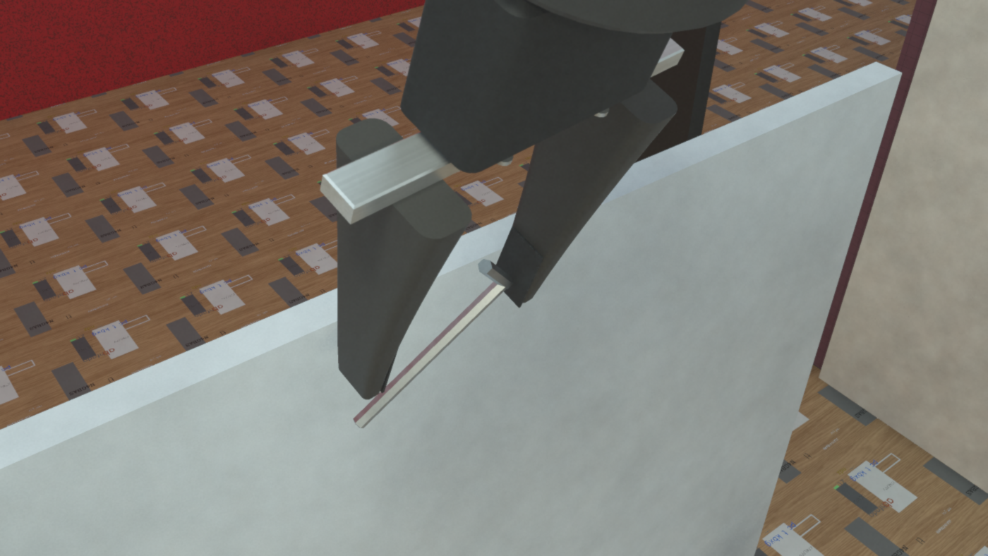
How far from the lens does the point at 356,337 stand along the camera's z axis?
272 mm

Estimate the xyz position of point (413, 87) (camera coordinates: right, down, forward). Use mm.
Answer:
(-18, -42, 215)

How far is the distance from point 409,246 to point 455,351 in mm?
276

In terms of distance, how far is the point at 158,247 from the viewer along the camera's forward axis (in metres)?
2.031

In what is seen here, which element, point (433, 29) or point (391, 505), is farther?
point (391, 505)

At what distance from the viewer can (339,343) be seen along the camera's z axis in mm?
285

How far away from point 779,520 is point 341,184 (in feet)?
4.737

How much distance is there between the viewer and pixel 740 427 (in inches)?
30.48

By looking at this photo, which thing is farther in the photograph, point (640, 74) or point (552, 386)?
point (552, 386)

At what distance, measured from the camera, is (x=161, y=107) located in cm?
250.3

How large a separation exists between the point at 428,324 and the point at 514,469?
0.516ft

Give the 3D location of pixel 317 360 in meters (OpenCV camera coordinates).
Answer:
(-0.078, 0.037, 0.435)

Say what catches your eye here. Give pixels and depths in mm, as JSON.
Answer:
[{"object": "hex key", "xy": [440, 342], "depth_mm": 325}]

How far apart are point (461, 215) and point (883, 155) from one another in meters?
1.442

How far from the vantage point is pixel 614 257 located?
21.29 inches

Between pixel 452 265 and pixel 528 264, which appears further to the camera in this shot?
pixel 452 265

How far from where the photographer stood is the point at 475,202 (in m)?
2.196

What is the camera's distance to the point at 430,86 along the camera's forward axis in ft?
0.690
